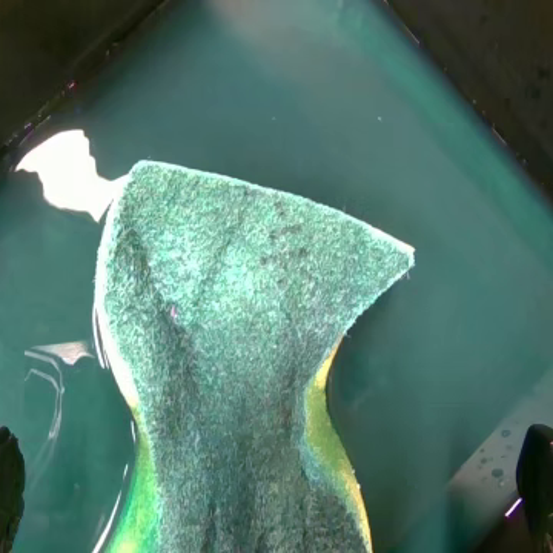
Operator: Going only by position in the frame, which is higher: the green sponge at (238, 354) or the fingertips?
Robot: the green sponge at (238, 354)
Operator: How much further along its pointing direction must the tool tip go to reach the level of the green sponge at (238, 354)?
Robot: 2.0 centimeters
